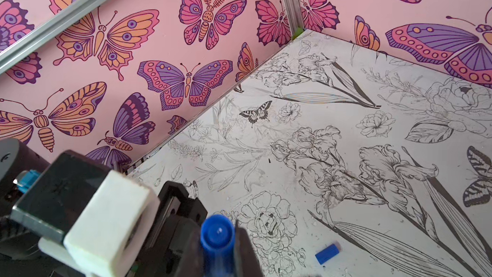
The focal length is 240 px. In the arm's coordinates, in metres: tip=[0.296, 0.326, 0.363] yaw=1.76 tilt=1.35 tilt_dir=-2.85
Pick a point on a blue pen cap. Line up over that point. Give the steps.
Blue pen cap: at (216, 239)
Where the gripper would land: below the picture
Gap right in the picture ≈ 0.006 m
Gap up in the picture ≈ -0.004 m
Picture right, in the arm's axes = (cos(yaw), sin(yaw)) = (cos(1.76), sin(1.76)) = (-0.188, 0.982)
Picture up, in the arm's axes = (-sin(yaw), cos(yaw)) = (-0.982, -0.188)
Move = gap right × picture right + gap up × picture up = 0.006 × (-0.188, 0.982) + (-0.004) × (-0.982, -0.188) = (0.003, 0.007) m
Target = tip + move = (0.296, 0.326) + (0.003, 0.007) = (0.299, 0.333) m
Length of the move = √(0.003² + 0.007²) = 0.008 m
Lined up before the move (within 0.02 m)? 0.008 < 0.02, so yes
